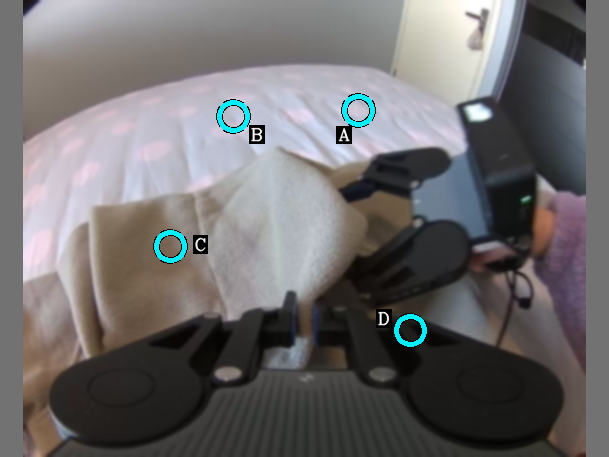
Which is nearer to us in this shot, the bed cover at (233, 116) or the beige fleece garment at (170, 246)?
the beige fleece garment
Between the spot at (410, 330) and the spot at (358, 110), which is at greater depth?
the spot at (358, 110)
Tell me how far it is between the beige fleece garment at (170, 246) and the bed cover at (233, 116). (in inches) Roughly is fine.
14in
